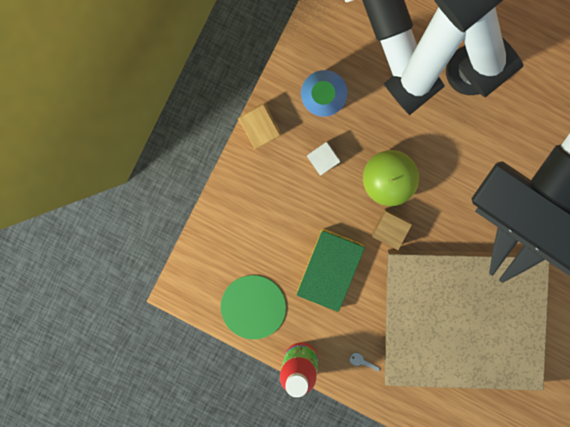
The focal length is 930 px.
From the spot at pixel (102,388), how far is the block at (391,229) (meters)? 1.22
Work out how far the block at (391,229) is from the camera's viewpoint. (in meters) 1.31
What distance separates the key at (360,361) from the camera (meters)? 1.38
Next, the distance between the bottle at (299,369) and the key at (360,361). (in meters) 0.14
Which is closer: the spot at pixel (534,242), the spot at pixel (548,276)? spot at pixel (534,242)
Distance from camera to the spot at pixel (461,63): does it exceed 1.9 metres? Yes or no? No.
